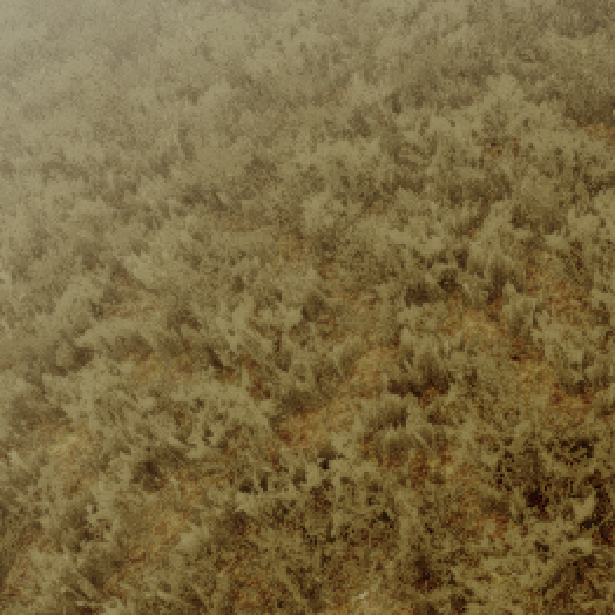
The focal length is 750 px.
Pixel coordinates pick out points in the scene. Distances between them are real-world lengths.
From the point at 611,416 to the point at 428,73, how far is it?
4.09 m

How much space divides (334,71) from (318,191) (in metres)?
2.38

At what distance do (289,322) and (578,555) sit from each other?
2345mm

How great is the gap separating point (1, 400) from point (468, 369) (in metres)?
3.10

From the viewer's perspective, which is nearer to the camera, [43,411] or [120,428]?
[120,428]

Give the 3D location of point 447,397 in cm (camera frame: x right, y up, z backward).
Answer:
(88, -55, -454)

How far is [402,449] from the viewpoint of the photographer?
14.2 ft

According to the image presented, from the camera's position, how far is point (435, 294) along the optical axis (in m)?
5.03

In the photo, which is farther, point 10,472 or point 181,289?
point 181,289

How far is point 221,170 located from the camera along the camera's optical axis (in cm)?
635

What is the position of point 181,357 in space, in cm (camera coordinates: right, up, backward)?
(-84, -35, -552)

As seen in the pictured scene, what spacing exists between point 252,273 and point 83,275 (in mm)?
1292

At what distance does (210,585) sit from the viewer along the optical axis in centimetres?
388

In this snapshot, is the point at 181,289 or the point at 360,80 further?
the point at 360,80

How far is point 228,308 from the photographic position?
535cm

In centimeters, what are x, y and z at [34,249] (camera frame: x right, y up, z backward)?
(-225, 49, -679)

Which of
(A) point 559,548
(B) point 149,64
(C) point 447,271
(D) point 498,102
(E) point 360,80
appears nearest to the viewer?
(A) point 559,548

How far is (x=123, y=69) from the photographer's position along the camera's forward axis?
8356 mm

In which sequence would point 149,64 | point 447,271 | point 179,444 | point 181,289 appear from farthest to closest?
point 149,64 > point 181,289 > point 447,271 > point 179,444

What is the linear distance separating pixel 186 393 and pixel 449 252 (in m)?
1.93

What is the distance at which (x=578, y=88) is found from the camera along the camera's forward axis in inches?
237

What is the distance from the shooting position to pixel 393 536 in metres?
3.64

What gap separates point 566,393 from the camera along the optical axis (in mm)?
4217
